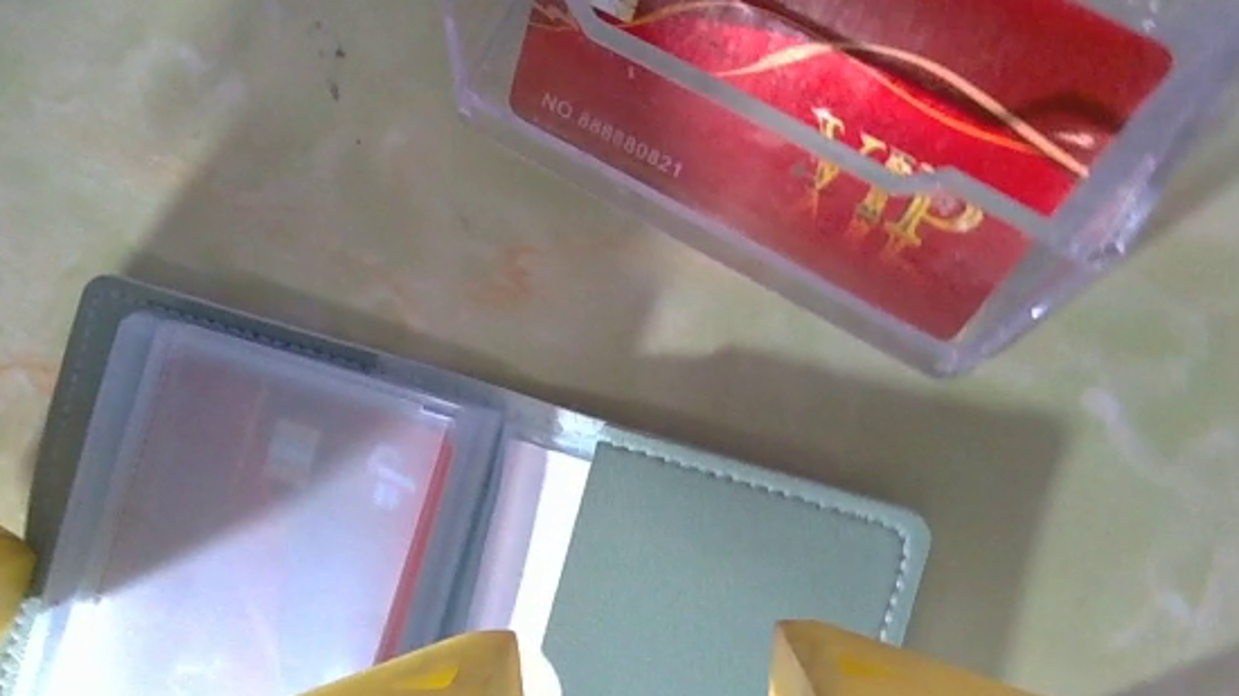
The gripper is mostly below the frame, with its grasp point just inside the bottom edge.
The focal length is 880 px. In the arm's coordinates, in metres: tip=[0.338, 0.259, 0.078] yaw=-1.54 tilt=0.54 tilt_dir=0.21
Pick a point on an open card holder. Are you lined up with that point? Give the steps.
Open card holder: at (726, 607)
Where the gripper would land: (682, 569)
Gap right in the picture ≈ 0.007 m
Gap up in the picture ≈ -0.006 m
Picture right, in the arm's axes = (cos(yaw), sin(yaw)) = (cos(-1.54), sin(-1.54)) = (0.031, -1.000)
Picture up, in the arm's axes = (-sin(yaw), cos(yaw)) = (1.000, 0.031)
Move = gap right × picture right + gap up × picture up = 0.007 × (0.031, -1.000) + (-0.006) × (1.000, 0.031) = (-0.006, -0.007) m
Target = tip + move = (0.338, 0.259) + (-0.006, -0.007) = (0.332, 0.252) m
Length of the move = √((-0.006)² + (-0.007)²) = 0.009 m
Lined up (within 0.02 m)? 0.009 < 0.02, so yes
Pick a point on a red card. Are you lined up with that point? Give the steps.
Red card: at (850, 77)
Where the gripper would land: (682, 569)
Gap right in the picture ≈ 0.028 m
Gap up in the picture ≈ 0.074 m
Picture right, in the arm's axes = (cos(yaw), sin(yaw)) = (cos(-1.54), sin(-1.54)) = (0.031, -1.000)
Picture up, in the arm's axes = (-sin(yaw), cos(yaw)) = (1.000, 0.031)
Move = gap right × picture right + gap up × picture up = 0.028 × (0.031, -1.000) + 0.074 × (1.000, 0.031) = (0.075, -0.026) m
Target = tip + move = (0.338, 0.259) + (0.075, -0.026) = (0.413, 0.233) m
Length of the move = √(0.075² + (-0.026)²) = 0.079 m
Lined up (within 0.02 m)? 0.079 ≥ 0.02, so no
